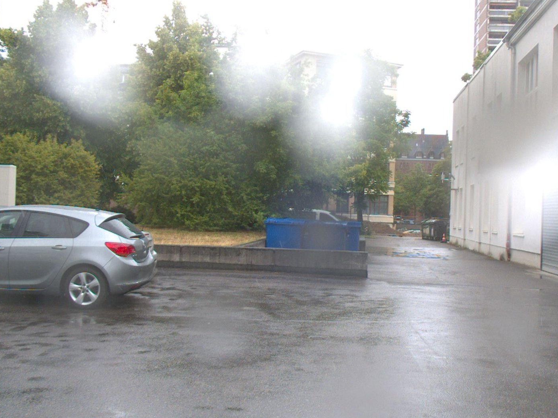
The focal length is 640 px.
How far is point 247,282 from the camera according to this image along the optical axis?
13.8 m

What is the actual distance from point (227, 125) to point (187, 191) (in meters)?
4.31

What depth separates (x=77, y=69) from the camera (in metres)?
38.1

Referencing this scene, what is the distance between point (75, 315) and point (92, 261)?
0.80m

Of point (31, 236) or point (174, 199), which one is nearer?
point (31, 236)

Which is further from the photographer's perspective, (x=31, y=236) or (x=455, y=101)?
(x=455, y=101)

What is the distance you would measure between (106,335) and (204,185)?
45.7 ft

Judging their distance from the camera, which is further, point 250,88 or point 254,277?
point 250,88

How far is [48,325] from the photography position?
8838 millimetres

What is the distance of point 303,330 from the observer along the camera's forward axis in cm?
896

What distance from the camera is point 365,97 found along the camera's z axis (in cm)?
5354

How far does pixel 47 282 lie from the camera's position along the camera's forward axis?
991 centimetres

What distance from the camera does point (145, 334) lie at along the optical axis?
8111 millimetres

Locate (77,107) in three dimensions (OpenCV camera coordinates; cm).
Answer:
(-1167, -562, 3800)

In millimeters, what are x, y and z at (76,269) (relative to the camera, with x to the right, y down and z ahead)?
(-3118, 895, 10087)

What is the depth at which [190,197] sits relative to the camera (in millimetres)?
24294

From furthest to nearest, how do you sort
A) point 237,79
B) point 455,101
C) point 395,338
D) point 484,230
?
point 455,101, point 484,230, point 237,79, point 395,338

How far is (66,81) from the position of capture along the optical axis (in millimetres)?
37643

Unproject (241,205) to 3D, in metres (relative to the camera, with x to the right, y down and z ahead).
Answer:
(-1.42, -0.15, 24.32)

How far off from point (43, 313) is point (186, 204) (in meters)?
14.6

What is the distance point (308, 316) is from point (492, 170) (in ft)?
60.1

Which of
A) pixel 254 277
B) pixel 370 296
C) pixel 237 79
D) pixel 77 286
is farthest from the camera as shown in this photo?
pixel 237 79

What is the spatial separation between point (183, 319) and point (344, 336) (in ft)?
7.71
